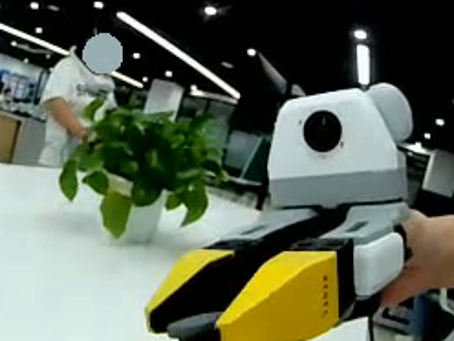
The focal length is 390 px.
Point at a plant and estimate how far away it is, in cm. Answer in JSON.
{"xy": [163, 154], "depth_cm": 75.8}
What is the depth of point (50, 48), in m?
5.536
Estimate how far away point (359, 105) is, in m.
0.188
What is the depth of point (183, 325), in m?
0.104
